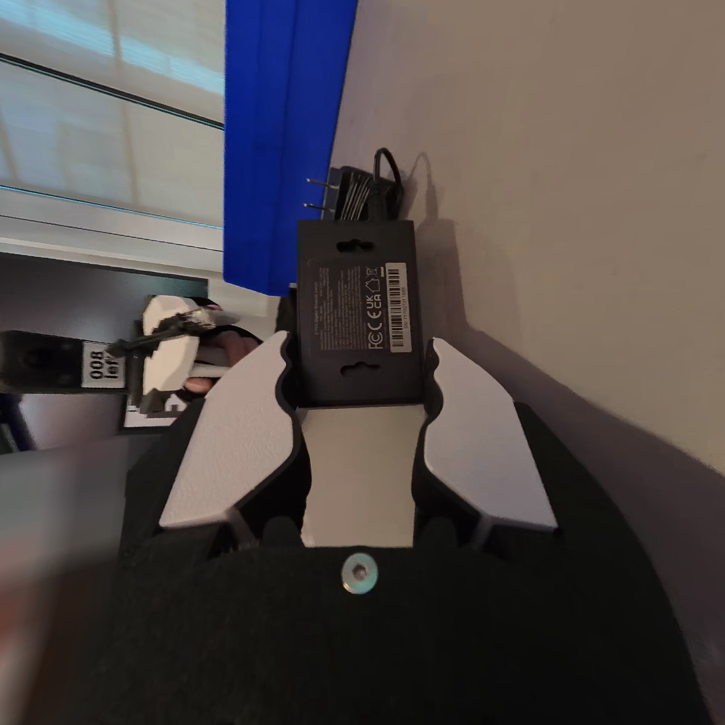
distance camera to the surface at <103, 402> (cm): 171
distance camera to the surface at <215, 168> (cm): 236
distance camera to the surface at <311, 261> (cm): 13
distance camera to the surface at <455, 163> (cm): 15
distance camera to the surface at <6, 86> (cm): 183
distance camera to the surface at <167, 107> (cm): 209
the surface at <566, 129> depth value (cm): 10
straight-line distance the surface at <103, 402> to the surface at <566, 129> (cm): 223
